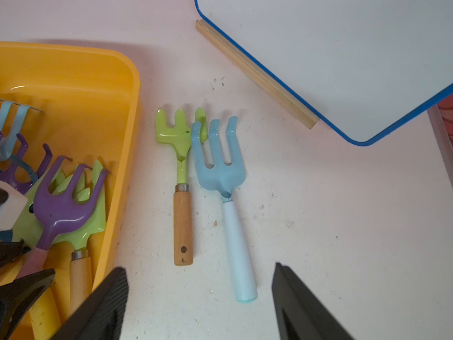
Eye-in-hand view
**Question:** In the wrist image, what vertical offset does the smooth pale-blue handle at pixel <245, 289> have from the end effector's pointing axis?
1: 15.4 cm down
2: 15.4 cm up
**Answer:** 1

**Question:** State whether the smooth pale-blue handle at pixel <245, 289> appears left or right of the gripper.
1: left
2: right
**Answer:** 2

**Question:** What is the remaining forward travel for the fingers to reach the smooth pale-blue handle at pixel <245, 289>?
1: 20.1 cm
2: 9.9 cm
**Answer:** 2

